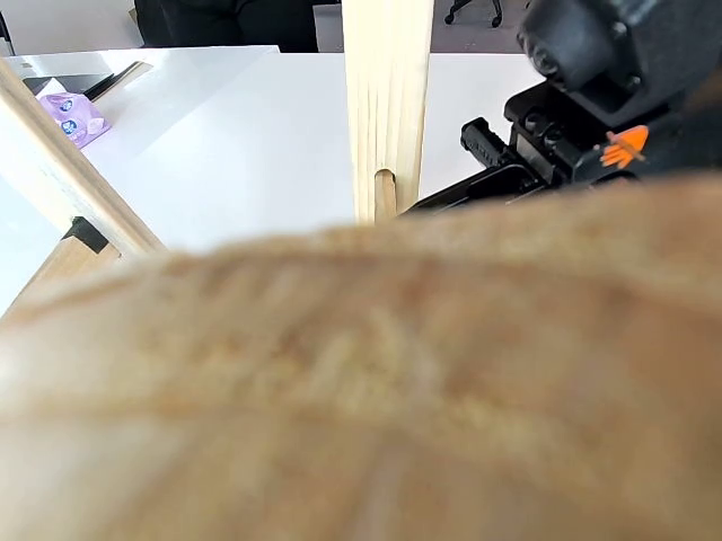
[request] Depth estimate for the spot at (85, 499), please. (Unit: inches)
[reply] 1.6 in.
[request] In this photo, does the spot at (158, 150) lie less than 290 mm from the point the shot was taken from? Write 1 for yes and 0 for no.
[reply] 0
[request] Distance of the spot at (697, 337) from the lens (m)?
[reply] 0.069 m.
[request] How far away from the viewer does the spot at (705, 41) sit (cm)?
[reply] 10.0 cm.
